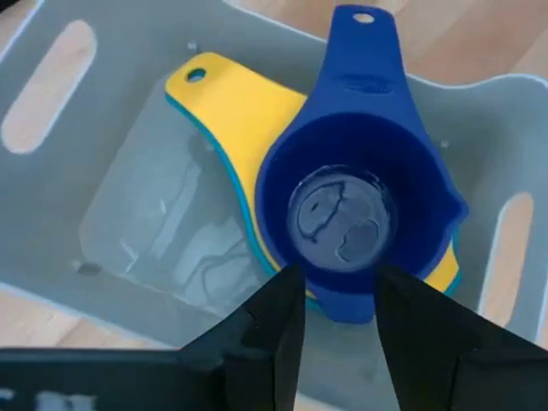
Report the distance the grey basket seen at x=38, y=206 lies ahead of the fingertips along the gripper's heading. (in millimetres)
Still 43 mm.
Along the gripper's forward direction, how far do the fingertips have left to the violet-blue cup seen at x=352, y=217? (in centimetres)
The violet-blue cup seen at x=352, y=217: 6.4 cm.
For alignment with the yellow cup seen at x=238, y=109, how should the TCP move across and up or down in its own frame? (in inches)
It's 1.5 in to the left and 1.7 in up.
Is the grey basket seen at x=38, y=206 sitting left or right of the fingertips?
Hmm, left.
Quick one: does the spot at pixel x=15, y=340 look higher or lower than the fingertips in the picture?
The spot at pixel x=15, y=340 is lower in the picture.
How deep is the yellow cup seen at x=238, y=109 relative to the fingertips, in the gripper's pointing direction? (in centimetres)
6.3 cm forward.
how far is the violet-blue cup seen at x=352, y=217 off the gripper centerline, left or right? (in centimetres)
About 1.2 cm to the right, I think.
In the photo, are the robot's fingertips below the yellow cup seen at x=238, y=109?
Yes.
